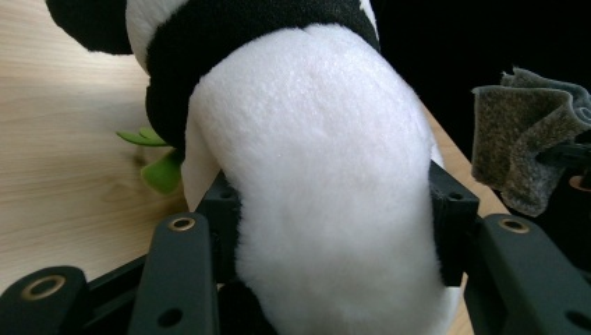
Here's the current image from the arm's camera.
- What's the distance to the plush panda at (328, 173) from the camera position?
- That's 7.3 cm.
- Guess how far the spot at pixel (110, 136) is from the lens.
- Depth: 19.5 cm.
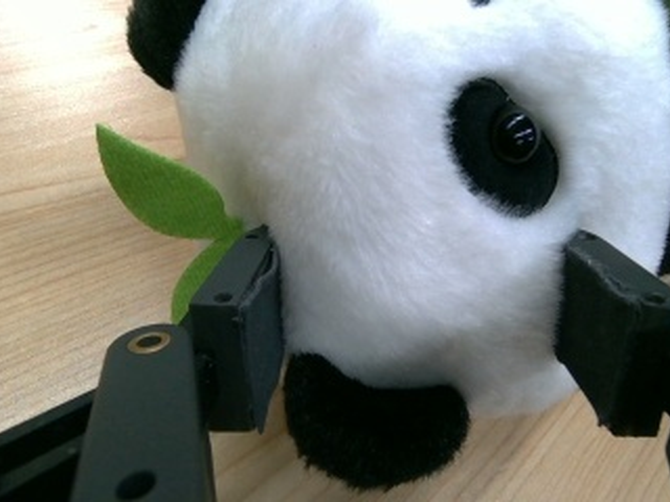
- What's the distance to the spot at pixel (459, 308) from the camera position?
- That's 7.5 cm.
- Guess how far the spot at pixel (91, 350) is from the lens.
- Depth: 12.6 cm.
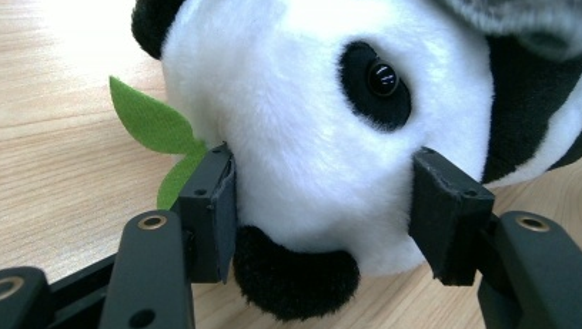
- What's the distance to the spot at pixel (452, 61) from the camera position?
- That's 9.3 cm.
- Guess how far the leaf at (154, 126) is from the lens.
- Depth: 10.6 cm.
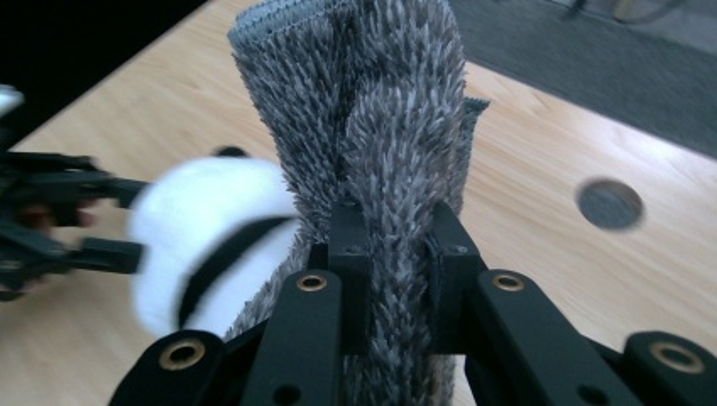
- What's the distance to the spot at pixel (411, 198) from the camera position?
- That's 8.6 cm.
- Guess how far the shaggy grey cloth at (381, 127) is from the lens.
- Depth: 9.0 cm.
